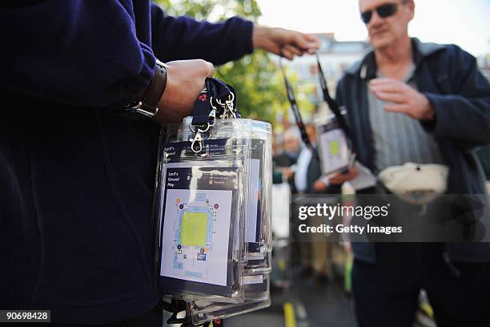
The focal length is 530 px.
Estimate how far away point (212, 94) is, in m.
0.772
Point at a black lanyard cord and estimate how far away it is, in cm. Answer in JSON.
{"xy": [331, 101], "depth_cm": 117.7}
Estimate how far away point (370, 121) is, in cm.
126.9
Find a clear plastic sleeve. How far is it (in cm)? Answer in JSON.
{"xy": [332, 145], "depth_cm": 124.3}
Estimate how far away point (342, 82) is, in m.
1.312
